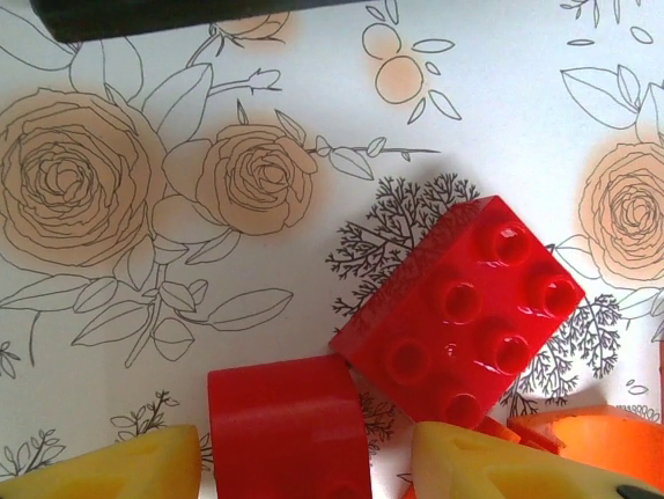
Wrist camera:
- In a left-right mirrored copy of the photo, which side of the studded red lego located at [467, 312] is the curved red lego located at [288, 457] on, left or right?
= right
- Which way would a fan aimed from the studded red lego located at [467, 312] at the curved red lego located at [288, 457] push the air, left or right as seen by the camera?
= left
